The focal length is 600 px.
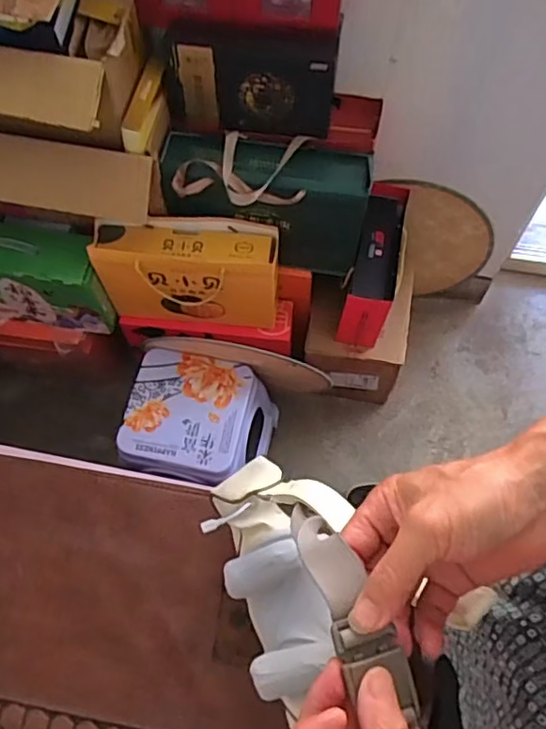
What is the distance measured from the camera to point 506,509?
33.4 centimetres

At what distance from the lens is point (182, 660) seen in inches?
28.83

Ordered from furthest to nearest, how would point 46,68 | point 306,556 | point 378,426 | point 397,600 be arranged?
point 378,426 → point 46,68 → point 306,556 → point 397,600

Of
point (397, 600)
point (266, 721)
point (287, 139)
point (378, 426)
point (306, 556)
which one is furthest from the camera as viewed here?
point (378, 426)

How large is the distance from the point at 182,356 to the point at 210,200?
32.9cm

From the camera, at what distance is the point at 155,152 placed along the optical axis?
3.246 ft

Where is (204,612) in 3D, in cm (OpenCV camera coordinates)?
(-8.9, 31.4, 75.8)

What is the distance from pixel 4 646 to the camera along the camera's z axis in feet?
2.416

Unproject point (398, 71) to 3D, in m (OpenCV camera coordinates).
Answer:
(0.218, -0.515, 1.059)

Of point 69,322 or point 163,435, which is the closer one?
point 163,435

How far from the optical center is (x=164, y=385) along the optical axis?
1.219 metres

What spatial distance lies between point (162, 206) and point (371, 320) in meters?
0.470

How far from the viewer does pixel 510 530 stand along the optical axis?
0.335 meters

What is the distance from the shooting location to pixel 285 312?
1.318m

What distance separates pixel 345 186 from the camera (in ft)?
3.375

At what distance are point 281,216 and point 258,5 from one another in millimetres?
336

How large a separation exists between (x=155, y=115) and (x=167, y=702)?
33.82 inches

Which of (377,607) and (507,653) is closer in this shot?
(377,607)

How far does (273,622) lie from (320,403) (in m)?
0.861

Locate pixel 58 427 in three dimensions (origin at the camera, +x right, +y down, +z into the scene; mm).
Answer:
(-558, 163, 1525)

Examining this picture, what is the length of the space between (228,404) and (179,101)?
0.566 m

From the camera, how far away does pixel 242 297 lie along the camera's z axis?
1.203 m

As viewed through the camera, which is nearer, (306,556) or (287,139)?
(306,556)
